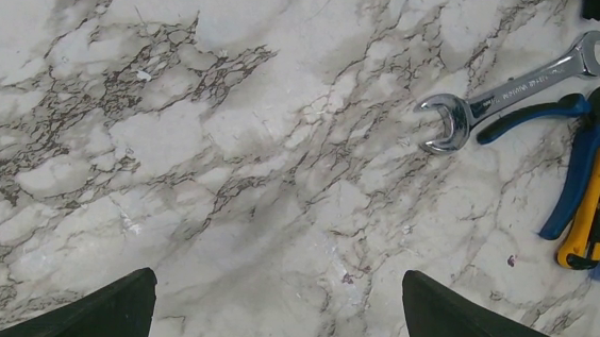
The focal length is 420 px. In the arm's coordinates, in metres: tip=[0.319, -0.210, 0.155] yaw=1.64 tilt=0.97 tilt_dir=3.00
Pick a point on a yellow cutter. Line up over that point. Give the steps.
Yellow cutter: at (596, 207)
Spot straight below the gripper: (226, 268)
Offset right in the image ≈ 0.319 m
Offset up in the image ≈ 0.051 m
Image right, in the arm's axes = (cos(yaw), sin(yaw)) = (cos(1.64), sin(1.64)) = (-0.069, 0.998)
Image up, in the arm's axes = (-sin(yaw), cos(yaw)) = (-0.998, -0.069)
Move = offset right · image right + offset up · image up = 0.319 · (-0.069, 0.998) + 0.051 · (-0.998, -0.069) = (-0.073, 0.315) m
Target = tip + move = (0.319, -0.210) + (-0.073, 0.315) = (0.246, 0.105) m
Distance to move = √((-0.073)² + 0.315²) = 0.323 m
Lined up already (within 0.02 m)? 0.323 ≥ 0.02, so no
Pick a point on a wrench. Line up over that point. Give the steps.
Wrench: at (507, 94)
Spot straight below the gripper: (226, 268)
Offset right in the image ≈ 0.230 m
Offset up in the image ≈ 0.144 m
Image right, in the arm's axes = (cos(yaw), sin(yaw)) = (cos(1.64), sin(1.64)) = (-0.069, 0.998)
Image up, in the arm's axes = (-sin(yaw), cos(yaw)) = (-0.998, -0.069)
Move = offset right · image right + offset up · image up = 0.230 · (-0.069, 0.998) + 0.144 · (-0.998, -0.069) = (-0.160, 0.220) m
Target = tip + move = (0.319, -0.210) + (-0.160, 0.220) = (0.159, 0.010) m
Distance to move = √((-0.160)² + 0.220²) = 0.272 m
Lined up already (within 0.02 m)? 0.272 ≥ 0.02, so no
